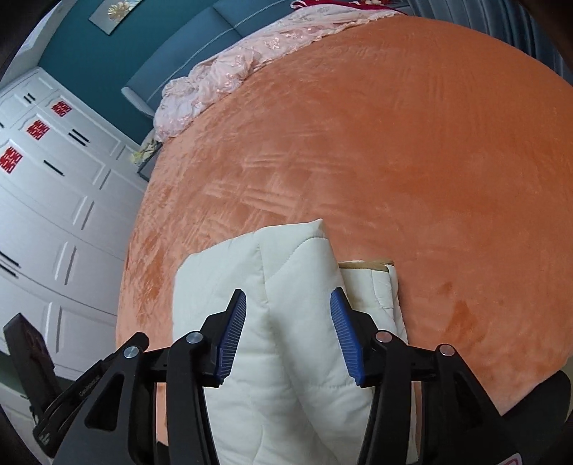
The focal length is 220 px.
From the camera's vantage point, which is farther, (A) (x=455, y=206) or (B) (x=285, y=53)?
(B) (x=285, y=53)

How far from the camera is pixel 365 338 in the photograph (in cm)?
7.8

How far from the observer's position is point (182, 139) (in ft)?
3.245

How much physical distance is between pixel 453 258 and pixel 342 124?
0.310 metres

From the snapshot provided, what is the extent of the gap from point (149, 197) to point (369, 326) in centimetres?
100.2

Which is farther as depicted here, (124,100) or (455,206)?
(124,100)

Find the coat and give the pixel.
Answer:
[286, 271]

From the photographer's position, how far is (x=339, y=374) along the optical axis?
124 millimetres

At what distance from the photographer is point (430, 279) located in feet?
0.613

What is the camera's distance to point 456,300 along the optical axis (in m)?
0.162

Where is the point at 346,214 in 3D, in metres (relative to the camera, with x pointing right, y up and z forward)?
(0.076, 0.035, 0.280)

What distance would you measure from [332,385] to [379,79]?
1.866ft

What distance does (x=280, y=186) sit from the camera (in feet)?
1.256

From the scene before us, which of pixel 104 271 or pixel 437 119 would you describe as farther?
pixel 104 271

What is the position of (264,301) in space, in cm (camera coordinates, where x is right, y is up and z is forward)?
(-1.8, -4.7, 17.0)

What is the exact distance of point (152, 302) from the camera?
0.451 meters

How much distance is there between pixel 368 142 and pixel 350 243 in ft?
0.589

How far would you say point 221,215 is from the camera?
1.457 ft
